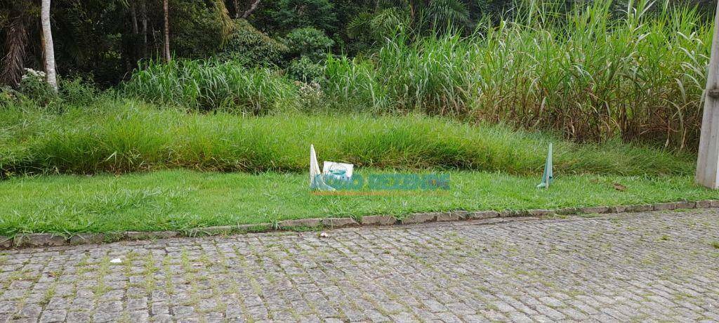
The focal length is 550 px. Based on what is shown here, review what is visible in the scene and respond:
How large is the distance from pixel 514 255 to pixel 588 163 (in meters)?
4.30

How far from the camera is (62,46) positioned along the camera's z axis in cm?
1452

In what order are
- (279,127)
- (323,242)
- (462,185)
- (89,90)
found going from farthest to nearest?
(89,90), (279,127), (462,185), (323,242)

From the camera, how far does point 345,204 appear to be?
16.6 feet

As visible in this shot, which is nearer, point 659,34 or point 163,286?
point 163,286

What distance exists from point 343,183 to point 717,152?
4.52m

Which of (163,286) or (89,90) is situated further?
(89,90)

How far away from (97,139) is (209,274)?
3728 mm

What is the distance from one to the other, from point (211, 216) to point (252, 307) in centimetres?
175

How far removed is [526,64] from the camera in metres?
8.70

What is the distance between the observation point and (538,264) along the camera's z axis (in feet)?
12.4

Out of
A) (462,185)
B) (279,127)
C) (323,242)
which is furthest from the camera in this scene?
(279,127)

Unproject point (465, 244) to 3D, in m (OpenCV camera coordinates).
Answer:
(0.82, 0.64, 4.25)

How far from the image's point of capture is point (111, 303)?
9.58 ft

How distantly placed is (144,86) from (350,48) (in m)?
11.3

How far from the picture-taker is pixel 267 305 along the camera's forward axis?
296cm

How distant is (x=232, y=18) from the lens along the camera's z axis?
755 inches

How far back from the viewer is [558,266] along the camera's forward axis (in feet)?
12.3

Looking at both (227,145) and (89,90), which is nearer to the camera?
(227,145)

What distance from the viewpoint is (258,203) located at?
4996 mm

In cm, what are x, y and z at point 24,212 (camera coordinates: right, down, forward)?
(-263, 40, 432)

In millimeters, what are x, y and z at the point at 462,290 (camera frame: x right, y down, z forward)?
(607, 760, 3246)

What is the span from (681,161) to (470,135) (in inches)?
123
